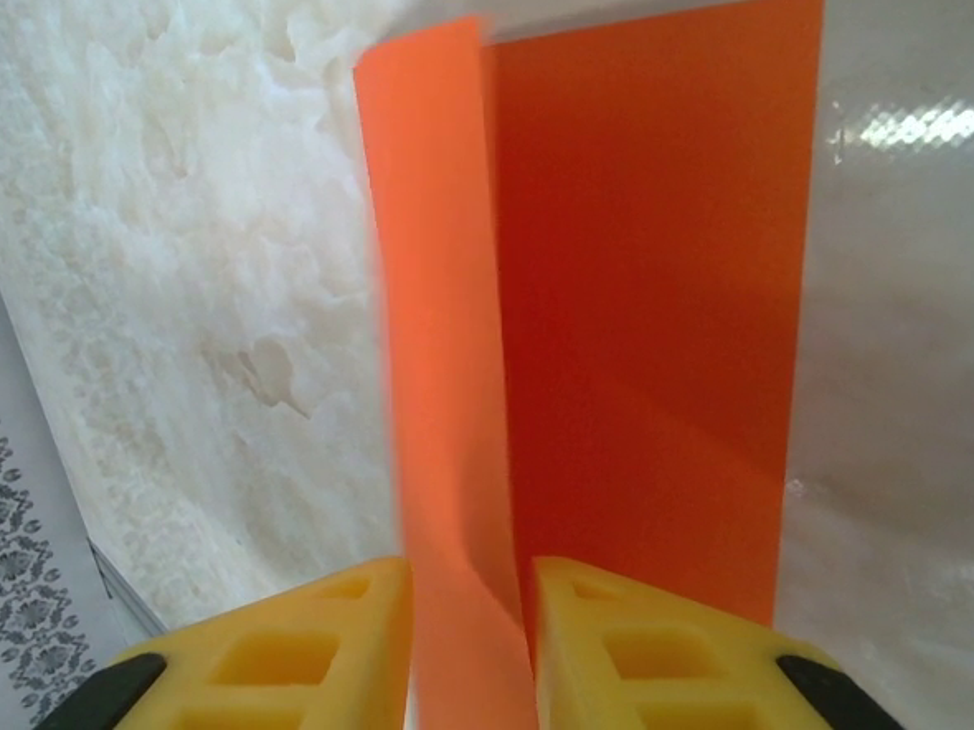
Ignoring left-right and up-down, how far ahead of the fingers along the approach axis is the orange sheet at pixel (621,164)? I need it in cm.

3.6 cm.

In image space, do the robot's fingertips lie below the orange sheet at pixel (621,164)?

Yes.

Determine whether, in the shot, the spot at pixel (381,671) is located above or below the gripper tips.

Below.

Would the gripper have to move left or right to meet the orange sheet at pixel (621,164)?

Right.

